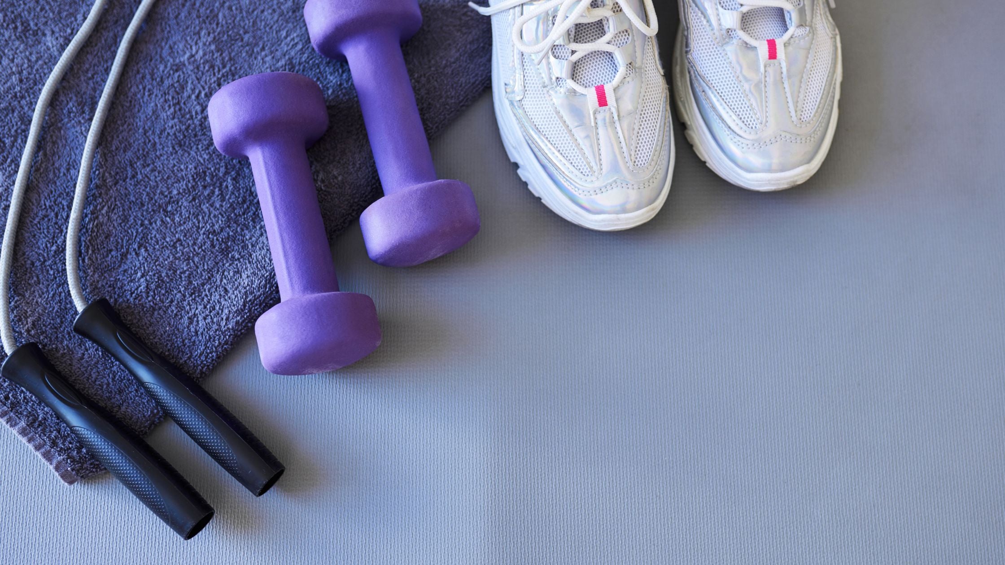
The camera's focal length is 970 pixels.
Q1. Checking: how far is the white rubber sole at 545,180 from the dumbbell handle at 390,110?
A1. 10.5 cm.

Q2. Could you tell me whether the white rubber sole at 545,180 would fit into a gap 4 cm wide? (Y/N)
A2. N.

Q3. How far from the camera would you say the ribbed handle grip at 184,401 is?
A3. 55.1 cm.

